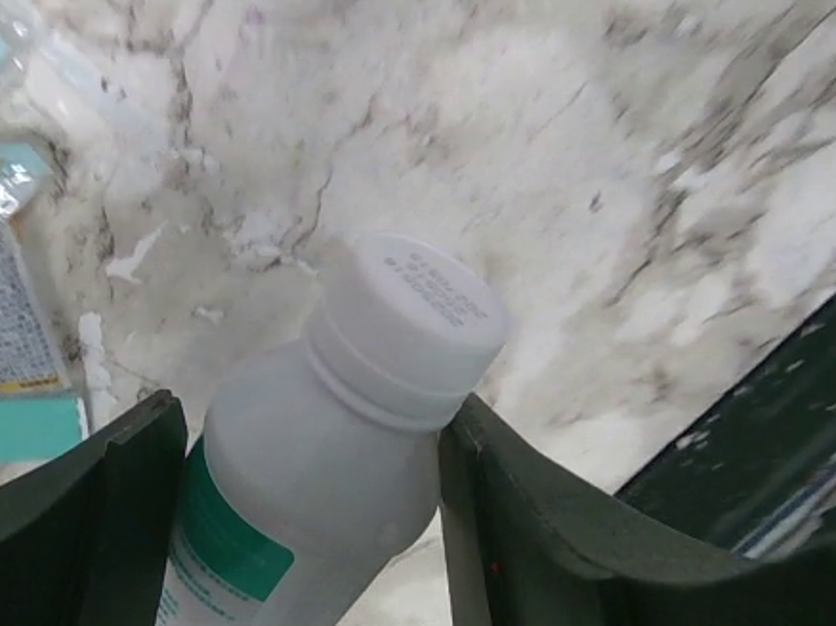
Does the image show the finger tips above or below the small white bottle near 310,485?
above

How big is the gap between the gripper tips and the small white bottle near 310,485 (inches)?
1.3

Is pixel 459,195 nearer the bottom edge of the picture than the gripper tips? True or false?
false

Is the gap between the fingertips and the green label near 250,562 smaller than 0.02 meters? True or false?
false

